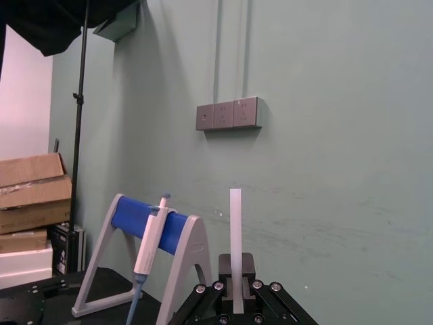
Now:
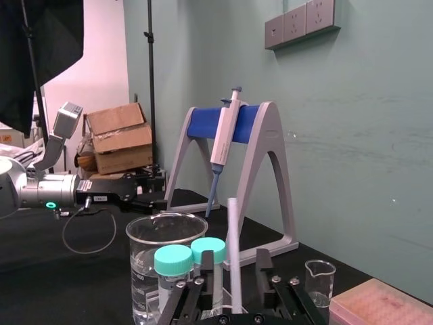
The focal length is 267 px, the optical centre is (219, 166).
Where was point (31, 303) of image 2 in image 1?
out of view
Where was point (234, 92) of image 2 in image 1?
[162, 199]
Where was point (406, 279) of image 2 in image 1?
out of view
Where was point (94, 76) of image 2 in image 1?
[7, 116]
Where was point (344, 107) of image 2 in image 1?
[264, 196]
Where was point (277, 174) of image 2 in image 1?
[201, 283]
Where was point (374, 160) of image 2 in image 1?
[289, 248]
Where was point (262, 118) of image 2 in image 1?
[188, 233]
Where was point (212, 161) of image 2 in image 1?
[135, 270]
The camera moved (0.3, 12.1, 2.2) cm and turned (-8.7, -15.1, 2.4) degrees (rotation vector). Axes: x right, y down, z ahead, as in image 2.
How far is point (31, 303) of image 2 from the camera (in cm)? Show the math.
Match in image 1: out of view, so can't triangulate
Depth by eye ≈ 35.0 cm
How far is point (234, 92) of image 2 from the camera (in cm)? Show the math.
Match in image 1: (162, 199)
Lens distortion: small
Without the rotation = (162, 199) rotated by (8.7, 15.1, -2.4) degrees = (234, 159)
Parallax in y = 159 − 92 = 67 px
Pixels from centre = 159 − 166 = -7 px
Depth = (focal length × move down − pixels from centre × move ahead) / parallax = (267 × 12.1 − (-7) × 2.2) / 67 = (3230.7 − (-15.4)) / 67 = 3246.1 / 67 = 48.4 cm
